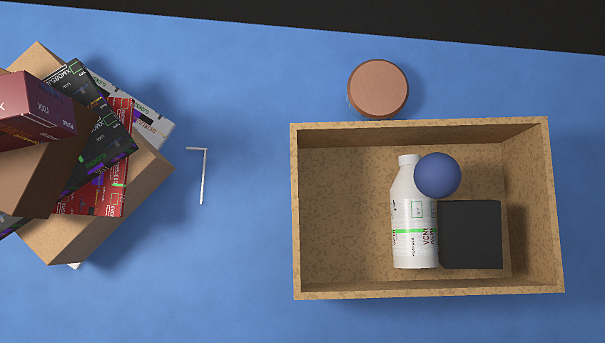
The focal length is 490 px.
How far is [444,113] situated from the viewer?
27.21 inches

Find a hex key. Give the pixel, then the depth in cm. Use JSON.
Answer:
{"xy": [203, 169], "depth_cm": 67.5}

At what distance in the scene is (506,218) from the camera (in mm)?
667

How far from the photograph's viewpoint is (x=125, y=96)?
685 mm

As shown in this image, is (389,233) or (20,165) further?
(389,233)

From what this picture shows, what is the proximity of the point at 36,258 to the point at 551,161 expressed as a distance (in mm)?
667

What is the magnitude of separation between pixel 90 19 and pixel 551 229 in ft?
2.213

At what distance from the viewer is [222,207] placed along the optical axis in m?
0.673

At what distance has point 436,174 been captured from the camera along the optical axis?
0.569 metres

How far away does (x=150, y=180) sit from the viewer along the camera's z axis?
625 mm

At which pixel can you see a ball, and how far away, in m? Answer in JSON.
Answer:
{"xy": [437, 175], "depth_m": 0.568}

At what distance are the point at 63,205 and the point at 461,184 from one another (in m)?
0.507

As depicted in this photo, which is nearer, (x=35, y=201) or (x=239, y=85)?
(x=35, y=201)

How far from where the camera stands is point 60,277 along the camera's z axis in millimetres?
659

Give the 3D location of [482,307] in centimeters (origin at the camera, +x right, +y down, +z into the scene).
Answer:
(24.1, 18.2, 65.4)

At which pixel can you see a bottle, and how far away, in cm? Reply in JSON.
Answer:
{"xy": [412, 220], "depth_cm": 61.1}

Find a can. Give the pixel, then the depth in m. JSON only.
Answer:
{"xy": [377, 90], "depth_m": 0.660}

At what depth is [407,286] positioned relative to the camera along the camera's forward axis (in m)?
0.577

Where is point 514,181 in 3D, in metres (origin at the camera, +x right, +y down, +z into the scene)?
(0.279, 0.014, 0.643)

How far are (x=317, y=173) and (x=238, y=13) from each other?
116.5cm

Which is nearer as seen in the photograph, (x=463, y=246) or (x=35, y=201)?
(x=35, y=201)
